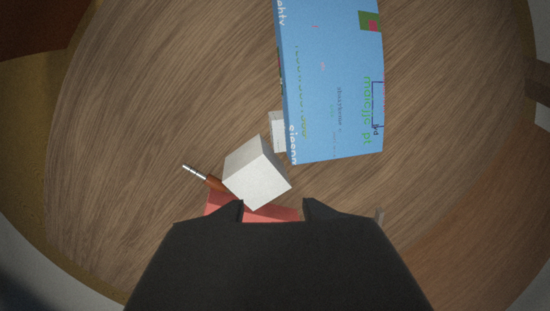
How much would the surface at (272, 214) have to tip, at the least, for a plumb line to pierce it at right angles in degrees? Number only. 89
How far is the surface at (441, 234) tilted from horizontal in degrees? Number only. 90
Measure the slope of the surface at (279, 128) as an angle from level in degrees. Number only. 0
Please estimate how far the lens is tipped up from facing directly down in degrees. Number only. 29
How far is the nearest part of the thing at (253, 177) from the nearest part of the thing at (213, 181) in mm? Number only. 20
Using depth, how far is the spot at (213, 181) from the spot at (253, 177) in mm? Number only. 60
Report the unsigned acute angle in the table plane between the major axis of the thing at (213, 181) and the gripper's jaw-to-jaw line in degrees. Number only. 40
